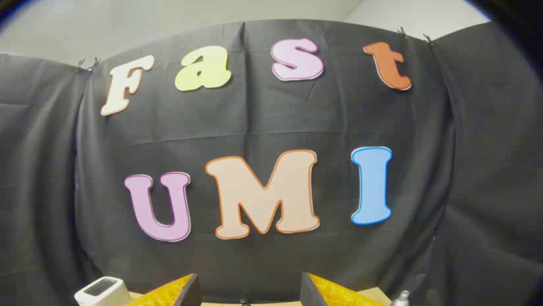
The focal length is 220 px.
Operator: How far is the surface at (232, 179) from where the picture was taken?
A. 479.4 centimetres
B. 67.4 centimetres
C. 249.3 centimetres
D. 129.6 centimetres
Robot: B
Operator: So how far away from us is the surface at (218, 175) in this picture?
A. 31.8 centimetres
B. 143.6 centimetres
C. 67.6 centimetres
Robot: C
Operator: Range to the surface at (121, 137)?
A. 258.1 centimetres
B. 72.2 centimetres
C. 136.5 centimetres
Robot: B
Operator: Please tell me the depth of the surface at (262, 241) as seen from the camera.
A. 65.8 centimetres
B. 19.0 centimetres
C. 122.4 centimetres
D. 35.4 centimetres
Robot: A
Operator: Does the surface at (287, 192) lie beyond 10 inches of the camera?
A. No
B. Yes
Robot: B
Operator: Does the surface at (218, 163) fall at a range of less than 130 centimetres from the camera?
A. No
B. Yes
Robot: B
